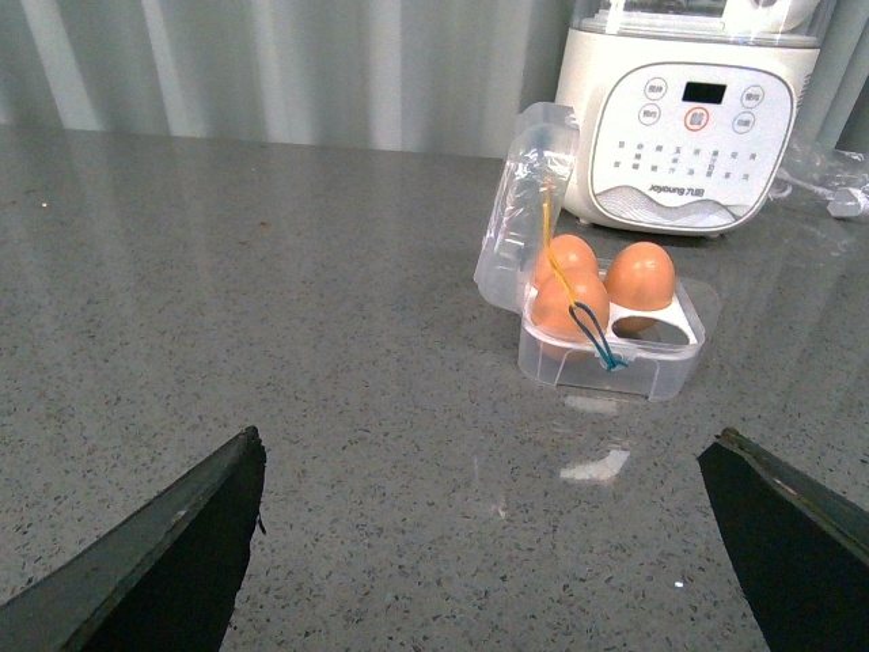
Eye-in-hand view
Which direction, right or left, would you tug the white appliance at (x=683, y=91) to get it nearer the middle of the image? -> left
Is it true that the white appliance at (x=683, y=91) is anywhere but the right half of the image? -> no
If the gripper needs to reach the egg at (x=641, y=275), does it go left or right from the camera's viewpoint? -> right
Looking from the bottom of the picture upward, is the egg at (x=641, y=275) seen earlier than the white appliance at (x=683, y=91)? -> yes
